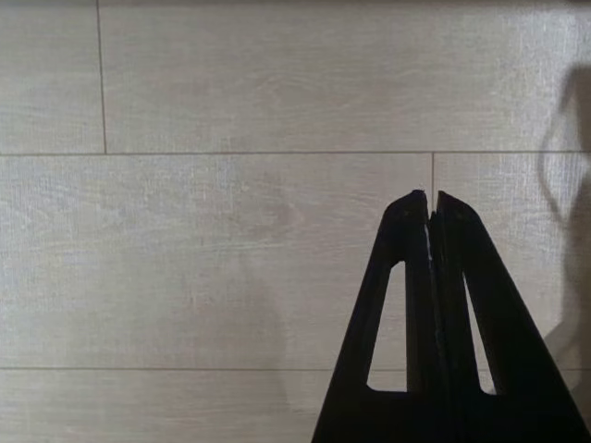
Prompt: Does the point at <48, 63> lie beyond 40 inches of the camera? True or false?
Response: False.

Prompt: How far from the camera would you say the point at <133, 103> is in inches?
Response: Approximately 21.7 inches.

Prompt: Can you tell how far the point at <374, 161> is from the camera in inches?
Response: Approximately 20.6 inches.

Prompt: Find the depth of the point at <119, 189>. Report lengths in inches.
Response: Approximately 22.1 inches.

Prompt: Has the point at <419, 76> got more than 14 inches of space between it and the camera? True or false?
Response: True.

Prompt: So how far away from us is the point at <440, 106> in this picture in inches?
Response: Approximately 20.0 inches.

